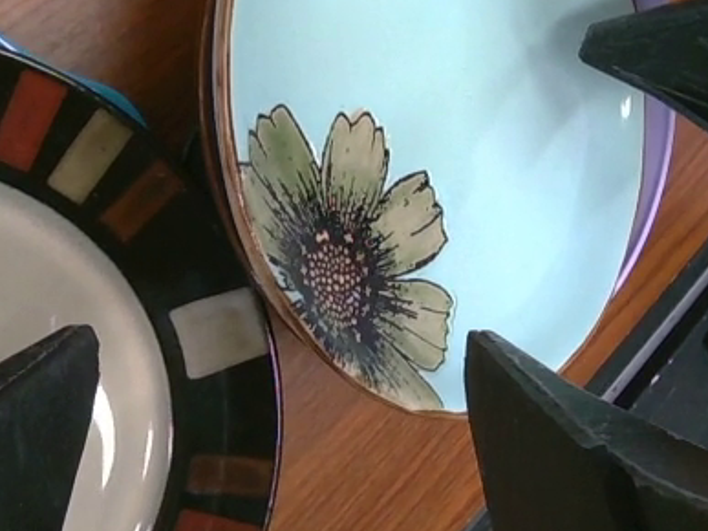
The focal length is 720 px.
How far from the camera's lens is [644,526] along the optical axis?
7.2 cm

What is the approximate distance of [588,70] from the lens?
0.893ft

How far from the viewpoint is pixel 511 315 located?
253mm

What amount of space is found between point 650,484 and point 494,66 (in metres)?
0.20

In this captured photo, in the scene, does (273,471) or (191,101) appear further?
(191,101)

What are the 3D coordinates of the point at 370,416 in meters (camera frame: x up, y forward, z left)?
(-0.067, 0.322, -0.007)

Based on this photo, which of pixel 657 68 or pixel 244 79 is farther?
pixel 657 68

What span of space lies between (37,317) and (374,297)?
0.319 ft

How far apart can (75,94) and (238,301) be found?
0.08 m

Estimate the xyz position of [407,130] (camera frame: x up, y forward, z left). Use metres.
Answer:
(0.043, 0.226, -0.017)

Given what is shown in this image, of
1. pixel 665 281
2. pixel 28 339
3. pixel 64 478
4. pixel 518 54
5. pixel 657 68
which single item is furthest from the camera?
pixel 665 281

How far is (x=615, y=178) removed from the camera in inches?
11.08

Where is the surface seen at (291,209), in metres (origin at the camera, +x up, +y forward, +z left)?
(0.015, 0.191, 0.017)

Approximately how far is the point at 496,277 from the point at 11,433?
18.0 cm

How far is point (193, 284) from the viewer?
213mm

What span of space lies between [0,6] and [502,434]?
0.650ft

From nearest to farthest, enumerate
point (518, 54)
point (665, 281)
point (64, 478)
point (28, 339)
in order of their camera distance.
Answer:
point (64, 478) → point (28, 339) → point (518, 54) → point (665, 281)

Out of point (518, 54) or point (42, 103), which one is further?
point (518, 54)

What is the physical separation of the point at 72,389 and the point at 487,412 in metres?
0.08

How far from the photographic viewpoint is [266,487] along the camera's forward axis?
0.23 meters

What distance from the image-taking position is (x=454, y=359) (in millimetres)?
232

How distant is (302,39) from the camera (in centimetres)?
19.1

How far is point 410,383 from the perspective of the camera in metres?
0.21
